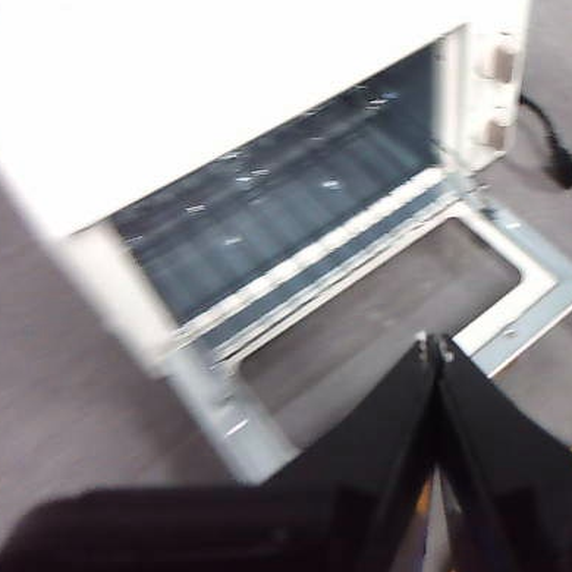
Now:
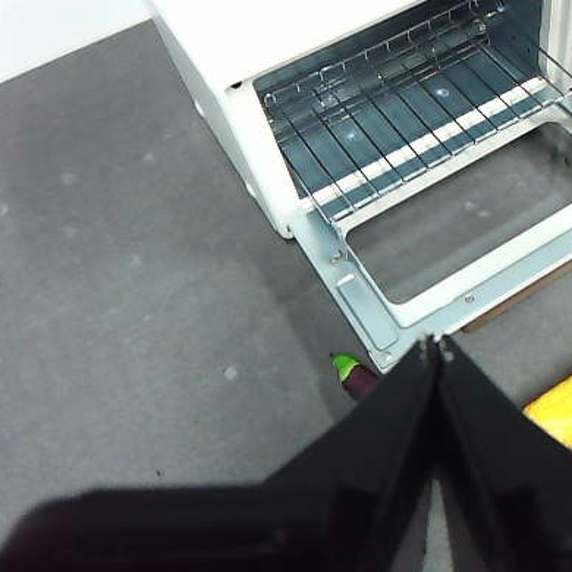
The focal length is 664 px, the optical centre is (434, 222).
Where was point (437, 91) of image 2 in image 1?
[324, 184]
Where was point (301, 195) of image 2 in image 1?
[176, 323]
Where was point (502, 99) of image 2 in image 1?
[398, 194]
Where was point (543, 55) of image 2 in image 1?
[438, 145]
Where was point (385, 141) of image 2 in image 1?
[270, 249]
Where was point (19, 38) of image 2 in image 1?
out of view
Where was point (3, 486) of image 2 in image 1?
out of view
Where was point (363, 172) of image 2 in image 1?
[248, 289]
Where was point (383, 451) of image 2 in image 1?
on the gripper
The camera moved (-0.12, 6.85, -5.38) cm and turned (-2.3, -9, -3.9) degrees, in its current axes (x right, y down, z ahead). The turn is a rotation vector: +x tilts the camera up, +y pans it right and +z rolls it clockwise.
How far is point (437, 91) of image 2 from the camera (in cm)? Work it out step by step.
In image 1: (324, 184)
Lens distortion: small
With the camera's turn undone = (324, 184) rotated by (2.3, 9, 3.9) degrees = (433, 154)
Parallax in y = 154 - 91 = 63 px
Pixels from centre = 154 - 222 = -68 px
Depth = (focal length * move down - pixels from centre * move ahead) / parallax = (664 * 6.85 - (-68) * (-5.38)) / 63 = (4548.4 - 365.84) / 63 = 4182.56 / 63 = 66.4 cm
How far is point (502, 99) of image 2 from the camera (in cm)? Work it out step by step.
In image 1: (398, 194)
Lens distortion: small
With the camera's turn undone = (398, 194) rotated by (2.3, 9, 3.9) degrees = (505, 168)
Parallax in y = 168 - 99 = 69 px
Pixels from centre = 168 - 222 = -54 px
Depth = (focal length * move down - pixels from centre * move ahead) / parallax = (664 * 6.85 - (-54) * (-5.38)) / 69 = (4548.4 - 290.52) / 69 = 4257.88 / 69 = 61.7 cm
